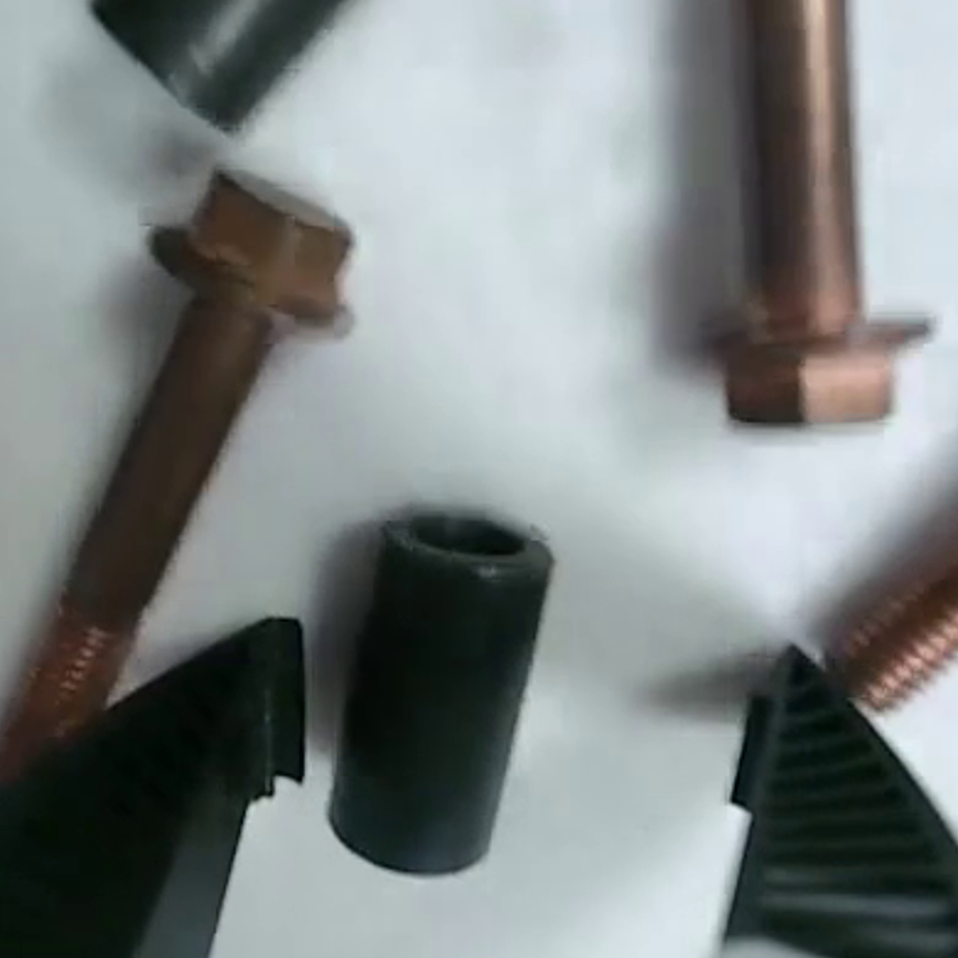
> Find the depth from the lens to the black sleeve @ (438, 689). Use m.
0.11 m
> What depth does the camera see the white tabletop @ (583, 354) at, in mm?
111 mm
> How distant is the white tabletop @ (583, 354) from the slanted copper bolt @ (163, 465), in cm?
4 cm
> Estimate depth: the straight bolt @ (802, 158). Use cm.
10 cm
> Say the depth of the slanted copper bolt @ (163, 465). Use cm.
11 cm
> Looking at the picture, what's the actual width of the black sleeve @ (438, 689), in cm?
2 cm
